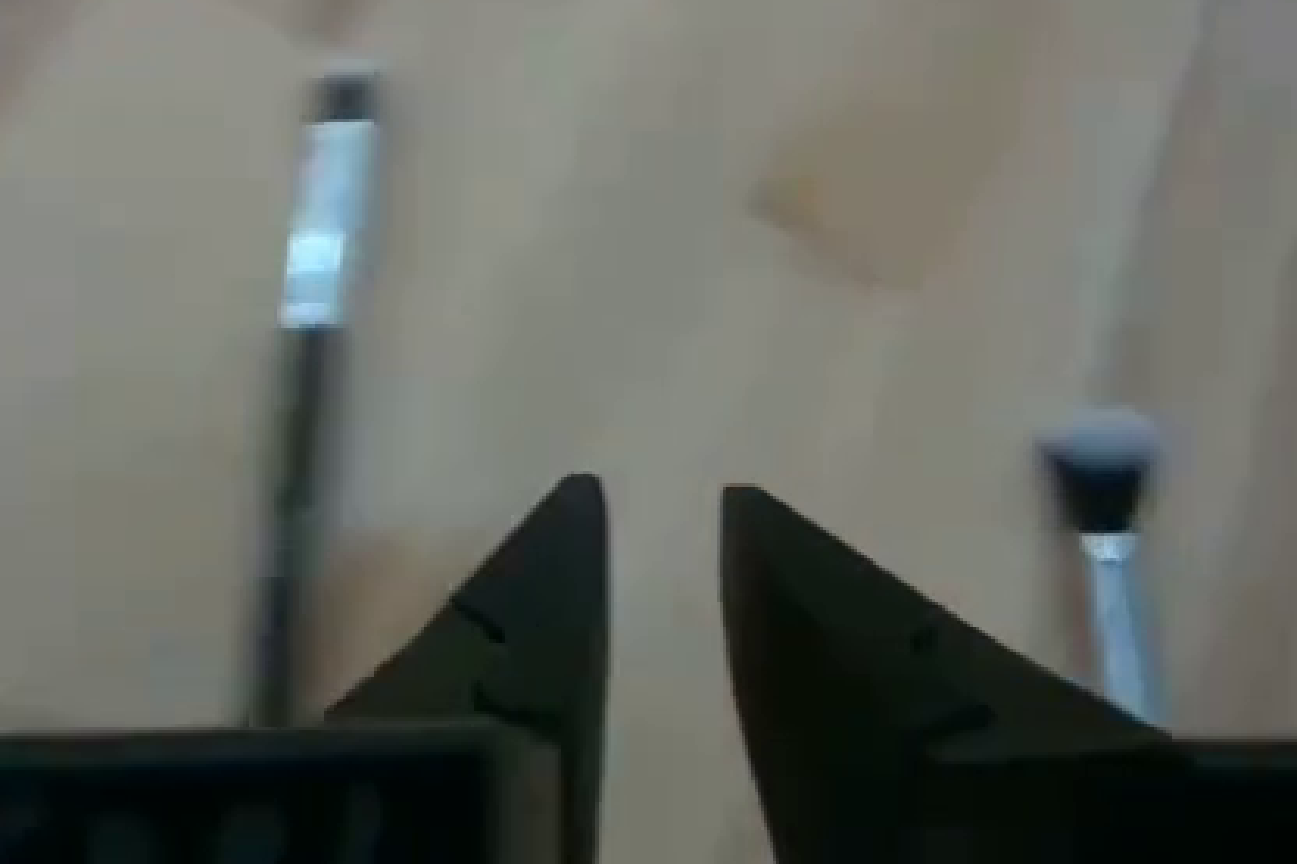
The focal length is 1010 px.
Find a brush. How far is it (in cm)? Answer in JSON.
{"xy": [1105, 447], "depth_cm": 22.7}
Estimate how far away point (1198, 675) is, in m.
0.223
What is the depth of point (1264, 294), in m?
0.247
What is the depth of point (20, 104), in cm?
18.0
